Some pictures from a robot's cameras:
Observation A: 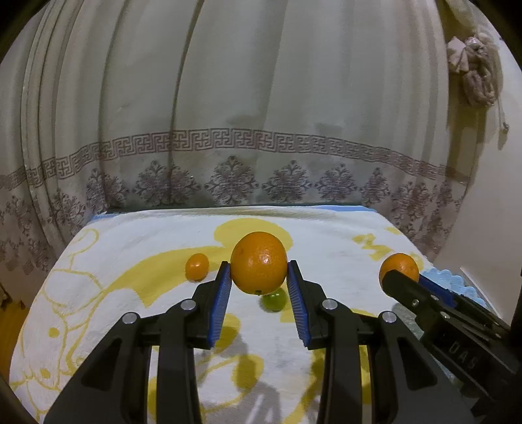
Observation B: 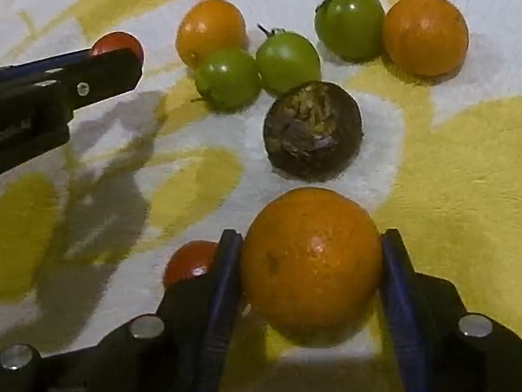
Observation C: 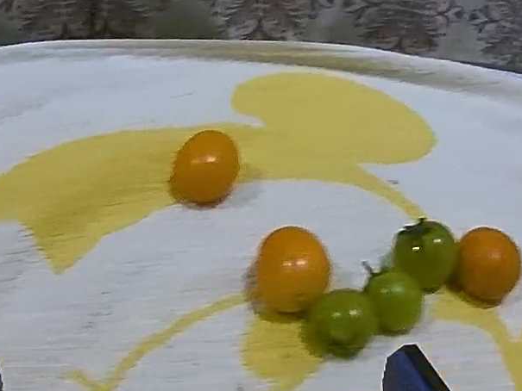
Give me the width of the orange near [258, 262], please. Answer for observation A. 3.3 cm
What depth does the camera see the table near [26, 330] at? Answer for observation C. 21.8 cm
